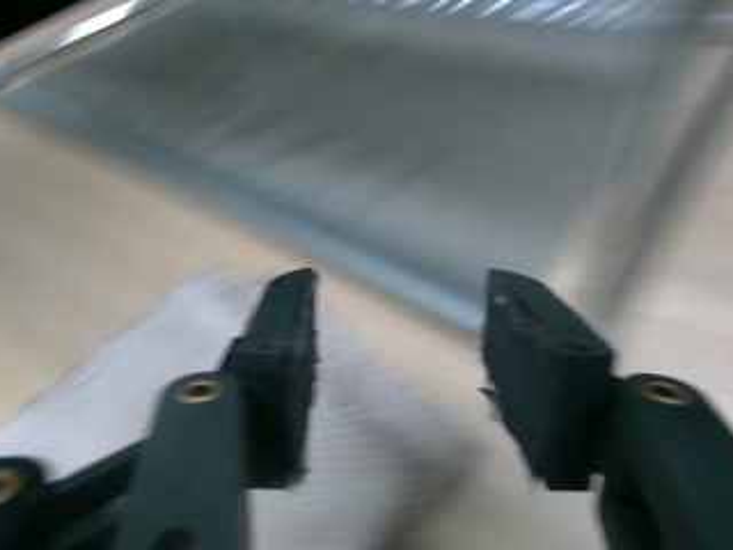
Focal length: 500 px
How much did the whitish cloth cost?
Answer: Can't tell from the photo
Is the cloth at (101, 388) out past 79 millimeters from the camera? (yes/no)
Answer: yes
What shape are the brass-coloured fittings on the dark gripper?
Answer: They are round, like small rings.
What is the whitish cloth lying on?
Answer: A pale, wood-coloured surface
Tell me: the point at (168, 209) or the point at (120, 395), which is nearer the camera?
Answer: the point at (120, 395)
